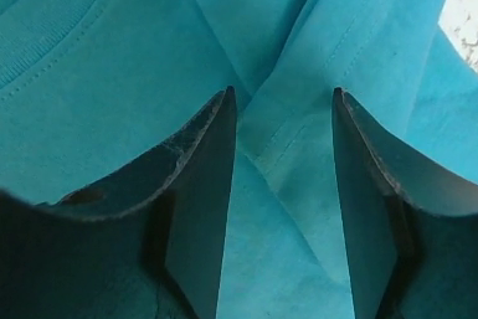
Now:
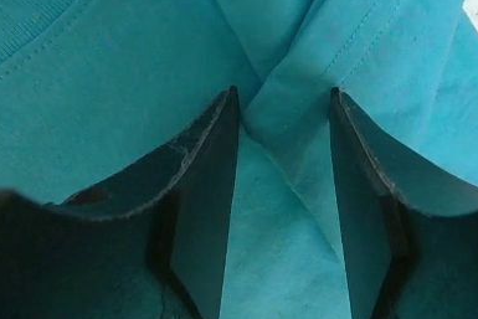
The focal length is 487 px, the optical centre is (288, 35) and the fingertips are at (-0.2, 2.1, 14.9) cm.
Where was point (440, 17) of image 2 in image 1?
[416, 34]
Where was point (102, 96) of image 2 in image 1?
[103, 109]
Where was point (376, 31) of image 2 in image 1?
[357, 47]
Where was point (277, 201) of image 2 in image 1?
[262, 207]
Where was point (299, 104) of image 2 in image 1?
[282, 115]
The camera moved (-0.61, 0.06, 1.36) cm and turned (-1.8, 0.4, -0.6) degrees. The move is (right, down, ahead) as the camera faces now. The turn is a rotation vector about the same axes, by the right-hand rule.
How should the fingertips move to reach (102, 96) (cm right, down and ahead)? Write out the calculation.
Match in image 1: (103, 109)
Lens distortion: small
With the camera's turn undone = (103, 109) rotated by (1.8, -0.4, 0.6) degrees = (99, 92)
Parallax in y = 92 − 96 = -4 px, too small to triangulate
Depth ≈ 13.3 cm
Right of the camera = (x − centre x) × depth ÷ focal length = (102 − 288) × 13.3 ÷ 487 = -5.1 cm
Down from the camera = (y − centre y) × depth ÷ focal length = (96 − 35) × 13.3 ÷ 487 = 1.7 cm
Offset = (right, down, depth) − fingertips = (-5.1, 1.7, 13.3) − (-0.2, 2.1, 14.9) = (-4.9, -0.4, -1.6) cm
Is that point where the fingertips would close? maybe
